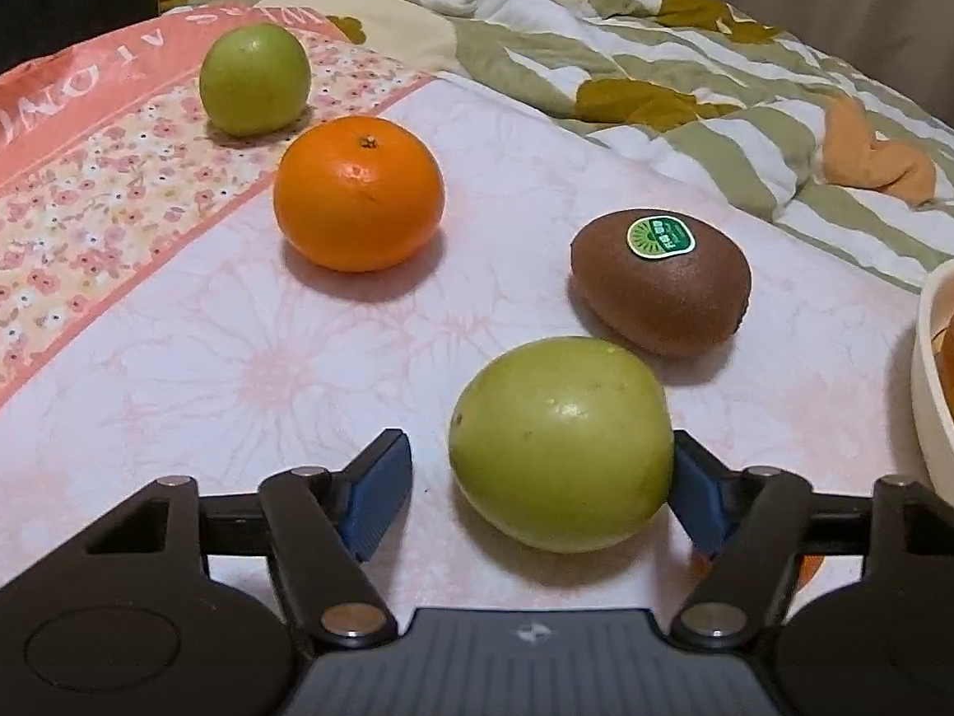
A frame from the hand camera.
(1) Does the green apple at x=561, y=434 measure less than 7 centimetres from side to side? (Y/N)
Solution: Y
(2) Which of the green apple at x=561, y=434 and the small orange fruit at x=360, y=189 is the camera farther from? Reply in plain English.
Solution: The small orange fruit lies farther out.
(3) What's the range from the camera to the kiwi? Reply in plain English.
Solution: Somewhere near 18.5 centimetres.
